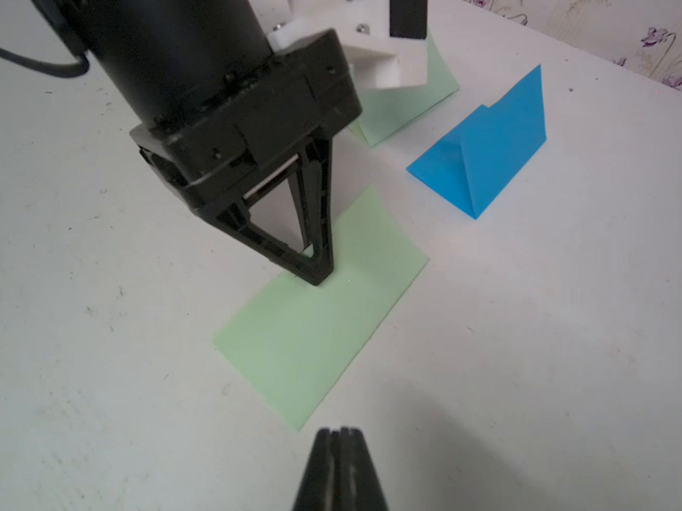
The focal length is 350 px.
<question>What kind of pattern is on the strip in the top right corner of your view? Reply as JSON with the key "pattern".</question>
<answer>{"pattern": "floral"}</answer>
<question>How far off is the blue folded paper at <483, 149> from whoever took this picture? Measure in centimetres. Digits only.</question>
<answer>23.9</answer>
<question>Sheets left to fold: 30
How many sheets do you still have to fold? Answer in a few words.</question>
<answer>30 sheets</answer>
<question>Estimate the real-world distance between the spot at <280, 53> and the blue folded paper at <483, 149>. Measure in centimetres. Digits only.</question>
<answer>16.4</answer>
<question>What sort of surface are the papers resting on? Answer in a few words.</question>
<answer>A scuffed white surface</answer>
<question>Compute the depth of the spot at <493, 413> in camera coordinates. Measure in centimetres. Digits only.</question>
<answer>17.3</answer>
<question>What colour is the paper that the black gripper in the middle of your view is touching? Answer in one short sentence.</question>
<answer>The paper is pale green.</answer>
